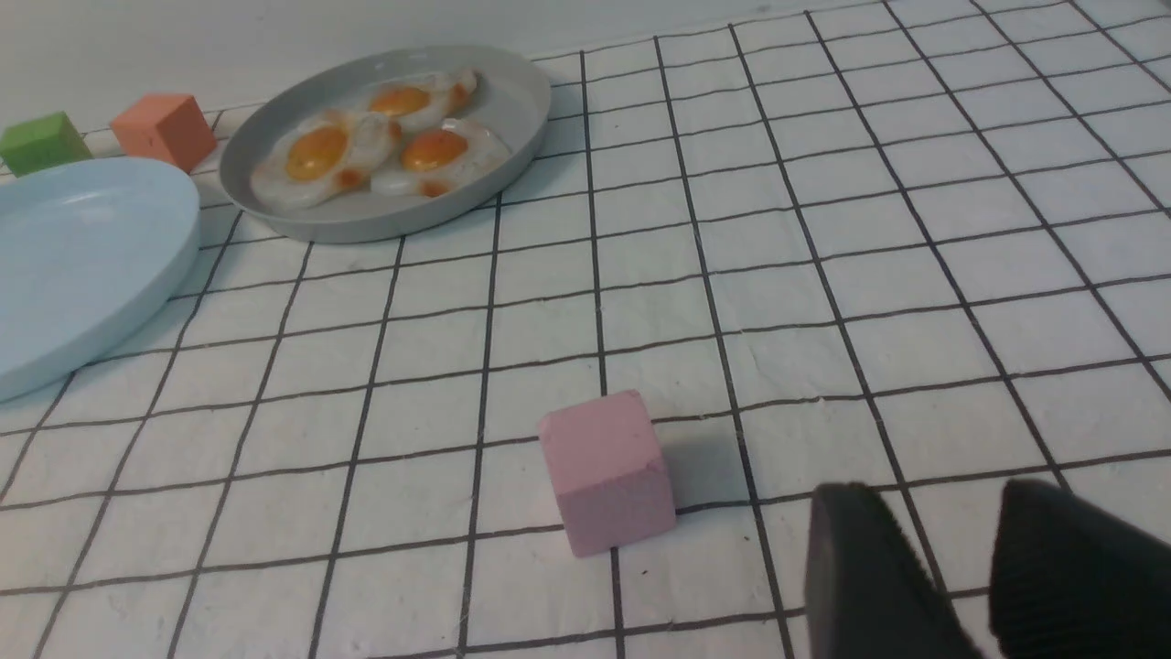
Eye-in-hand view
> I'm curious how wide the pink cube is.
3.4 centimetres.
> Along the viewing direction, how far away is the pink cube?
24.9 centimetres.
